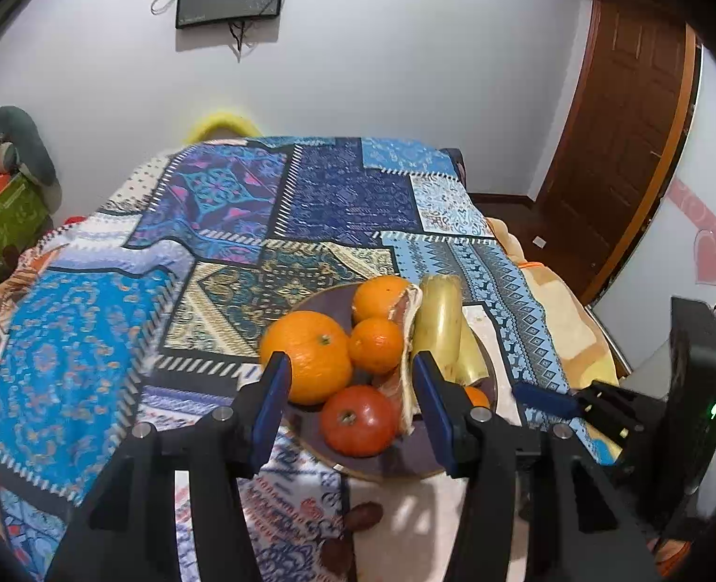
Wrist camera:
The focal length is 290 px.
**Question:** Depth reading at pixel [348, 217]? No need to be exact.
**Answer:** 41 cm

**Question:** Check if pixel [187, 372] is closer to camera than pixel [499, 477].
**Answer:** no

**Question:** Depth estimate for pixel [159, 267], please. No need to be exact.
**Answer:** 24 cm

